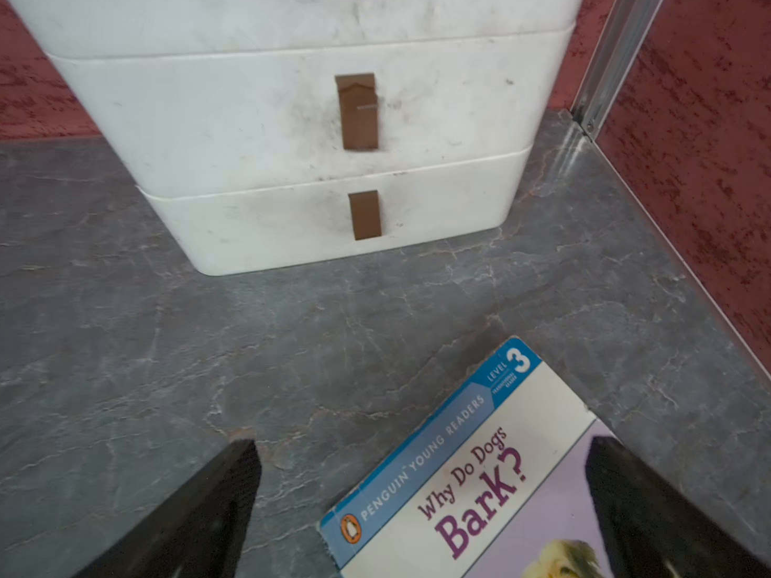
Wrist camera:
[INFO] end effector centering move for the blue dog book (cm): 2.5 to the right and 10.1 down
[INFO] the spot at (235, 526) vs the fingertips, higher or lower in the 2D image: lower
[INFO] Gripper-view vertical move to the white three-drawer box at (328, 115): up
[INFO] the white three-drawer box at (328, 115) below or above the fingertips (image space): above
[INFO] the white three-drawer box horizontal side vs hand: left
